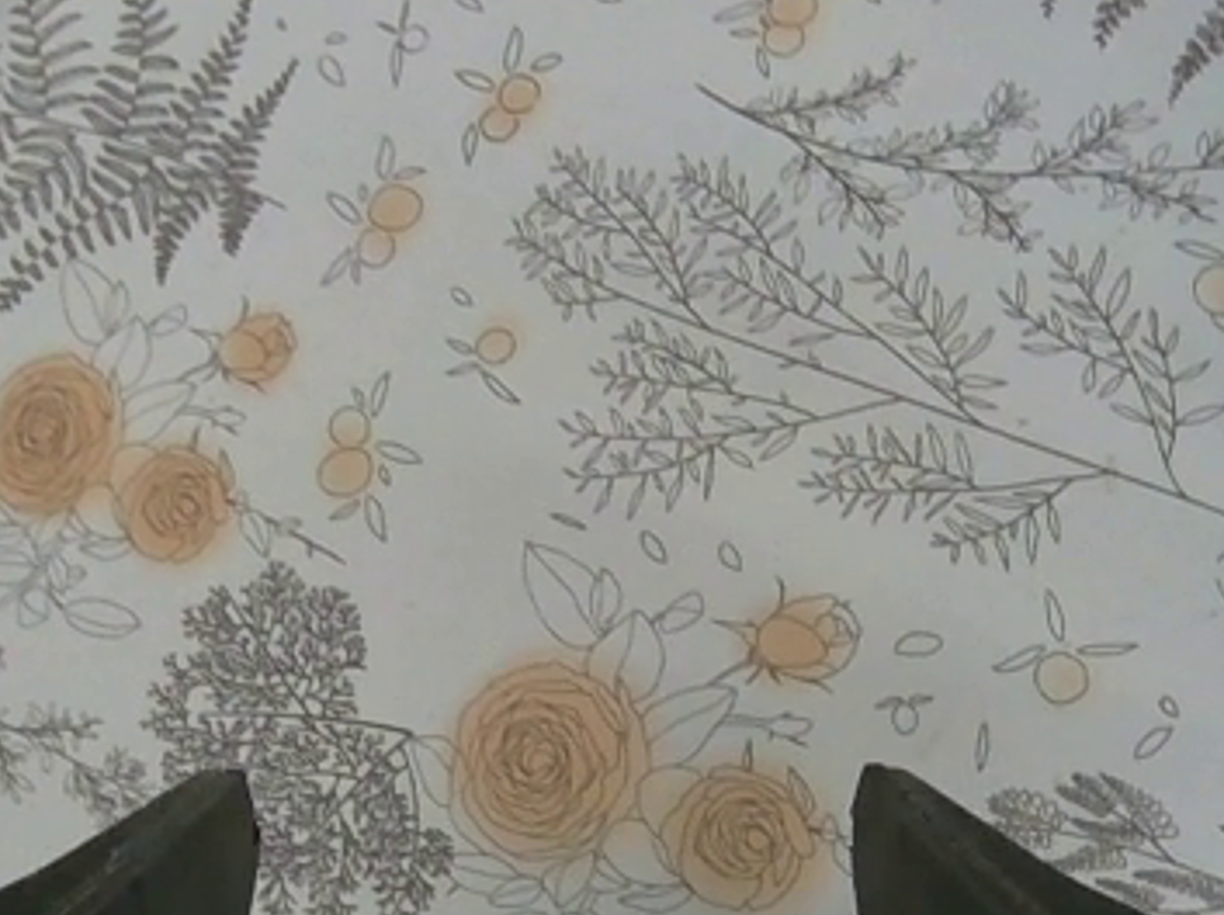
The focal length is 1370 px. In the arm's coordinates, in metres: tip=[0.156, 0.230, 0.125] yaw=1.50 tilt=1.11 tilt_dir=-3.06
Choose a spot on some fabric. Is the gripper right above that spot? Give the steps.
Fabric: pixel (549, 320)
Where the gripper would land: (747, 856)
Gap right in the image ≈ -0.037 m
Gap up in the image ≈ 0.112 m
Image right, in the arm's axes = (cos(yaw), sin(yaw)) = (cos(1.50), sin(1.50)) = (0.071, 0.997)
Image up, in the arm's axes = (-sin(yaw), cos(yaw)) = (-0.997, 0.071)
Move = gap right × image right + gap up × image up = -0.037 × (0.071, 0.997) + 0.112 × (-0.997, 0.071) = (-0.114, -0.029) m
Target = tip + move = (0.156, 0.230) + (-0.114, -0.029) = (0.042, 0.201) m
Distance to move = √((-0.114)² + (-0.029)²) = 0.118 m
Lined up (within 0.02 m)? 0.118 ≥ 0.02, so no
